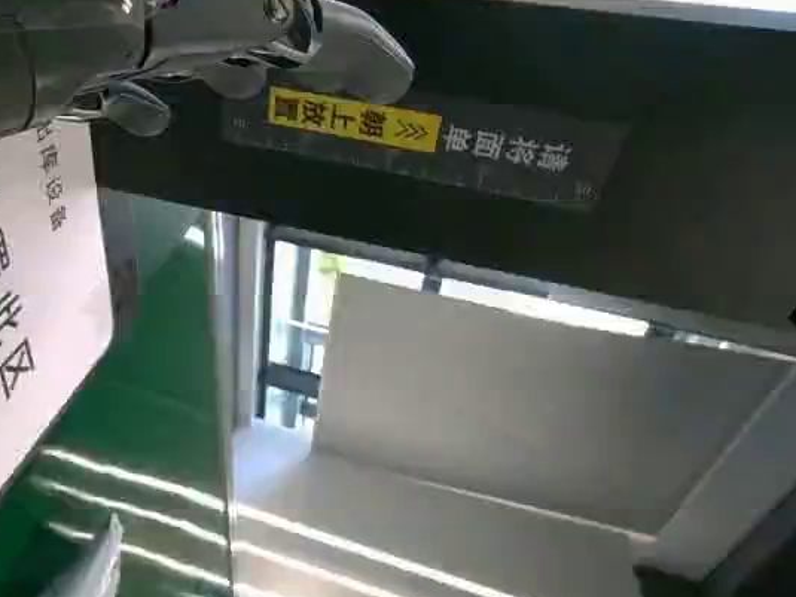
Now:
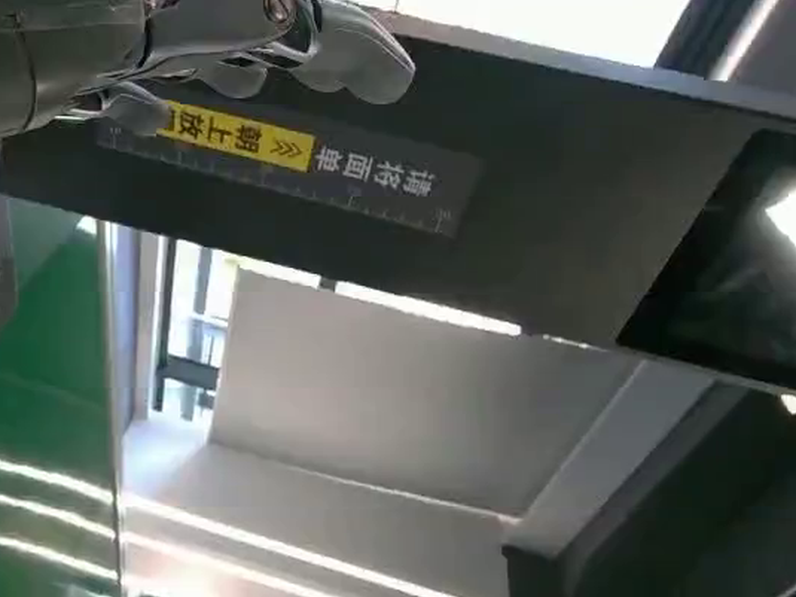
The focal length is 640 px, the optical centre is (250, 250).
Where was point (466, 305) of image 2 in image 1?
[608, 288]
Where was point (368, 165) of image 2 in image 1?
[498, 143]
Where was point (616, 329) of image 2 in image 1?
[790, 307]
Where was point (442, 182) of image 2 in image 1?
[581, 155]
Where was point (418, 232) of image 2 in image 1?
[555, 211]
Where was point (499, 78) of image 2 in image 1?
[642, 37]
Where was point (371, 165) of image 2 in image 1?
[502, 142]
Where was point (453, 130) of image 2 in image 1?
[591, 98]
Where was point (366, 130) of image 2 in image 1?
[495, 105]
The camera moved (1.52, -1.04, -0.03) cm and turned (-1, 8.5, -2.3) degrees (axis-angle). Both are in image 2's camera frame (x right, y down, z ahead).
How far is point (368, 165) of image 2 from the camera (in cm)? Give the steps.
In image 1: (498, 143)
Lens distortion: small
Corrected for the turn = (498, 143) rotated by (1, -8.5, 2.3) degrees = (399, 144)
Parallax in x = 399 - 368 = 31 px
Pixels from centre = 399 - 250 = 149 px
Depth = (focal length * move right - pixels from centre * move ahead) / parallax = (640 * 1.52 - 149 * (-0.03)) / 31 = (972.8 - (-4.47)) / 31 = 977.27 / 31 = 31.5 cm
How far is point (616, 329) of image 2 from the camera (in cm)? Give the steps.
In image 1: (790, 307)
Lens distortion: too large to triangulate
Estimated depth: about 32.0 cm
